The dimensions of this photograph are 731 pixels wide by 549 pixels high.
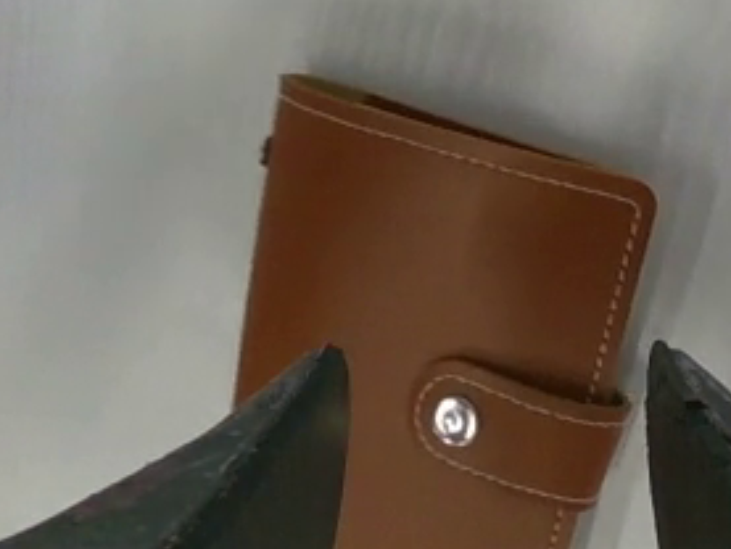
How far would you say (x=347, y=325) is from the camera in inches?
8.03

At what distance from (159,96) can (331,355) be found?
10.4 cm

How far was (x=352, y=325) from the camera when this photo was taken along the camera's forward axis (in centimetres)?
20.3

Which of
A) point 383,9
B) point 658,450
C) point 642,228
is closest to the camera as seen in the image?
point 658,450

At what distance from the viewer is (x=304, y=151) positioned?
0.659 feet

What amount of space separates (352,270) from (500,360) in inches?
1.31

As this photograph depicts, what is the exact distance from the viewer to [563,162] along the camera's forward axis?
179mm

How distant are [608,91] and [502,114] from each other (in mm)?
21

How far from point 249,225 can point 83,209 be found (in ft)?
0.146

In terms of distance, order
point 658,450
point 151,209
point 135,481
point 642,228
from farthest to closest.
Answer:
point 151,209, point 642,228, point 658,450, point 135,481

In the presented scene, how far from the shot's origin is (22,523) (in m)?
0.287

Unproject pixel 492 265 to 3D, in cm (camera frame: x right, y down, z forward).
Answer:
(2.3, -0.2, 18.8)

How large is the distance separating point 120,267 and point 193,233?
0.077 ft

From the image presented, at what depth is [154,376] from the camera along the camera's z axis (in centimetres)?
25.3

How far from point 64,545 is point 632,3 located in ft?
0.453

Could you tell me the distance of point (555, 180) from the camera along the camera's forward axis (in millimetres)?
179

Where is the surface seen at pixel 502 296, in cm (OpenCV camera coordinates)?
(2.5, 0.4, 18.9)

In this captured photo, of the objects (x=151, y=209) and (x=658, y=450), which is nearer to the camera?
(x=658, y=450)

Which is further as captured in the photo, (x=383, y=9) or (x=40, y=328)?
(x=40, y=328)

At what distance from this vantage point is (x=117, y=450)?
265 millimetres

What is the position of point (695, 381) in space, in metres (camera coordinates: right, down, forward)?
(0.040, 0.013, 0.123)

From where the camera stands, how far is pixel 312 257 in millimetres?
205
